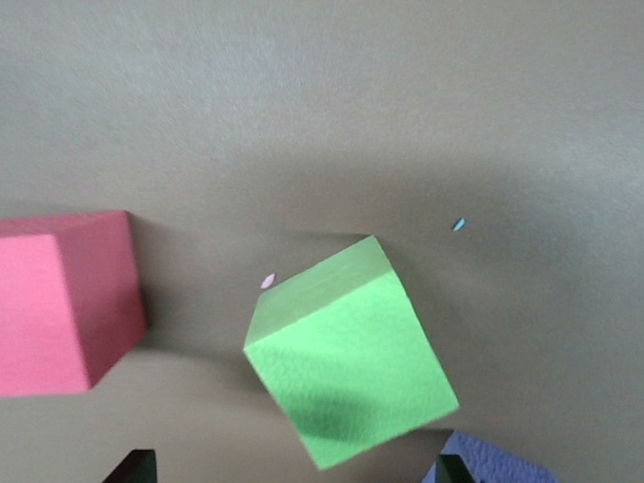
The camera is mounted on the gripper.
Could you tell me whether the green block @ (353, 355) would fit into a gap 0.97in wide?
No.
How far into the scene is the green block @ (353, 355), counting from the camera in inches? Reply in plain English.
Roughly 6.6in.
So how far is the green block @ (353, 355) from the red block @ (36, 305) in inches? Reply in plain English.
They're about 4.4in apart.
